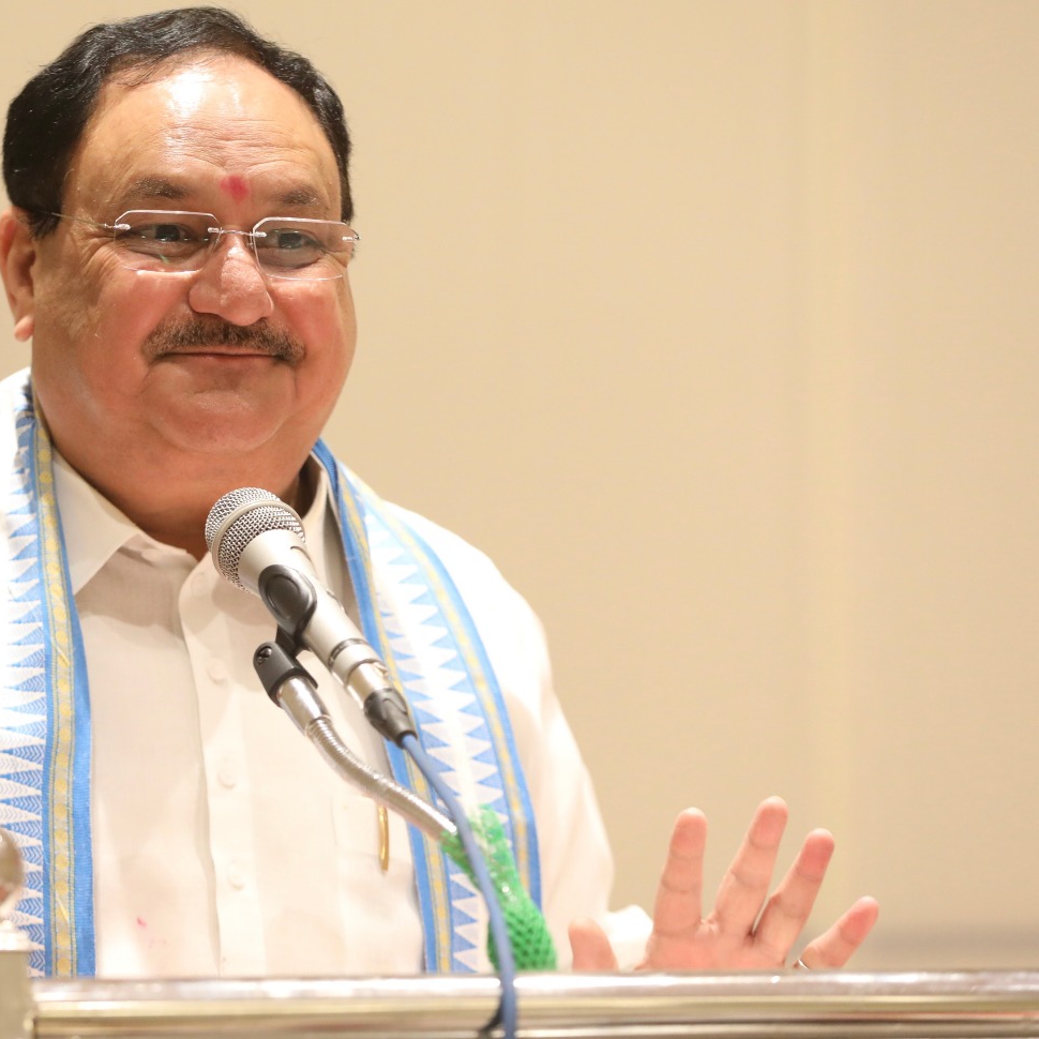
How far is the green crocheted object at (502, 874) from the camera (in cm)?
249.4
